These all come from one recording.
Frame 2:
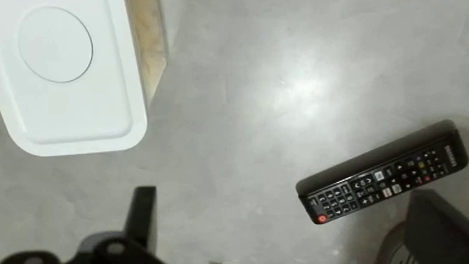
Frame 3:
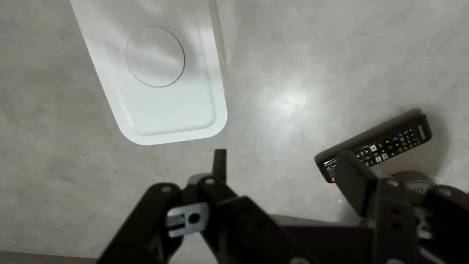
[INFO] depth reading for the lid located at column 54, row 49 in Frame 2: 11.8 in.
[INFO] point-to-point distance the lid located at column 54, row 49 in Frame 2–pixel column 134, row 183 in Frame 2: 10.5 in.
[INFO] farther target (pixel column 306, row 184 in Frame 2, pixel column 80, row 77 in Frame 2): Pixel column 306, row 184 in Frame 2.
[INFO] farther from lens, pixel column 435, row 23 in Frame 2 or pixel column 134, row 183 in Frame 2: Pixel column 134, row 183 in Frame 2.
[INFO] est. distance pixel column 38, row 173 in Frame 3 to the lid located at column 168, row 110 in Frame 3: 15.6 in.
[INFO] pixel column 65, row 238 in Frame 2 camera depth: 22.8 in.
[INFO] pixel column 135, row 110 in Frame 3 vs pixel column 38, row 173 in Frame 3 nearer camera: Pixel column 135, row 110 in Frame 3.
